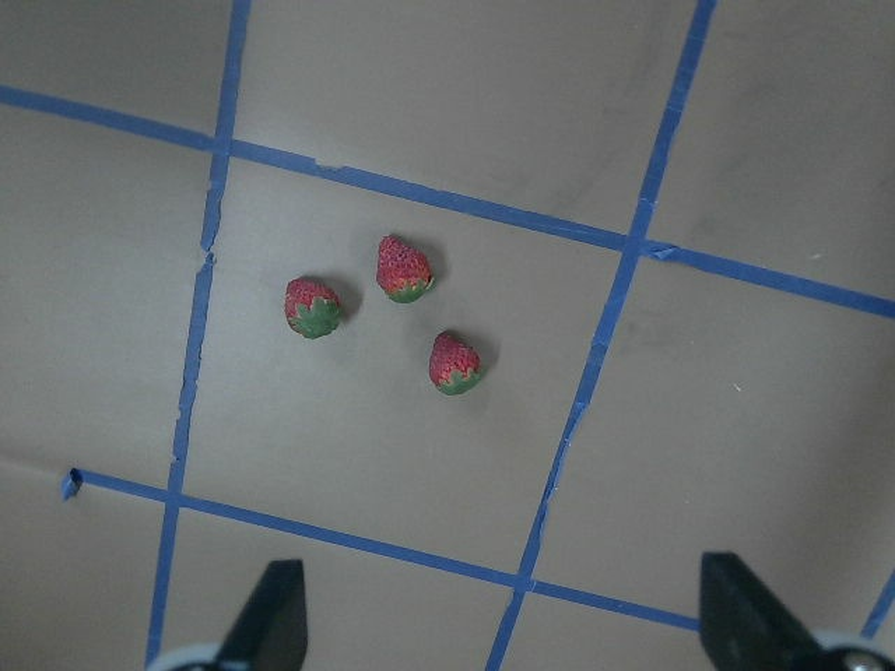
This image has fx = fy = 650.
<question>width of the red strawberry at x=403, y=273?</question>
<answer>around 3.3 centimeters</answer>
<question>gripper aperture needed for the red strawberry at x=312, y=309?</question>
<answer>around 3.1 centimeters</answer>
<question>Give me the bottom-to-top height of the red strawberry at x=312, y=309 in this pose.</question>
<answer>around 3.1 centimeters</answer>
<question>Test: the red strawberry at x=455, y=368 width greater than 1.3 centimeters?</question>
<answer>yes</answer>
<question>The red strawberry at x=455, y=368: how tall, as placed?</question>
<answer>around 3.0 centimeters</answer>
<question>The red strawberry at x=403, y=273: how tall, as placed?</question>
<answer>around 2.8 centimeters</answer>
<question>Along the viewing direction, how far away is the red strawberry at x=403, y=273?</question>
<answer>around 35.8 centimeters</answer>
